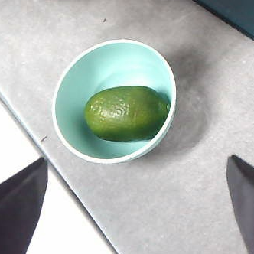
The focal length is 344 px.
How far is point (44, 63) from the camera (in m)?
0.423
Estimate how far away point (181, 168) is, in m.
0.328
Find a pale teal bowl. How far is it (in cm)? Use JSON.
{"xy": [78, 94], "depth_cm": 35.2}
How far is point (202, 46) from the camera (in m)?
0.372
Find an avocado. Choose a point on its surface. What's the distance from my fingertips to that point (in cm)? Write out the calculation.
Where the fingertips would meet: pixel (139, 167), depth ≈ 12.3 cm
Avocado: pixel (127, 114), depth ≈ 30.8 cm
Forward = object depth - fingertip depth = 30.8 - 12.3 = 18.5 cm
Right of the fingertips ≈ -0.9 cm
Down from the fingertips ≈ -0.3 cm
Total distance = √(forward² + right² + down²) = √(18.5² + (-0.9)² + (-0.3)²) = 18.5 cm
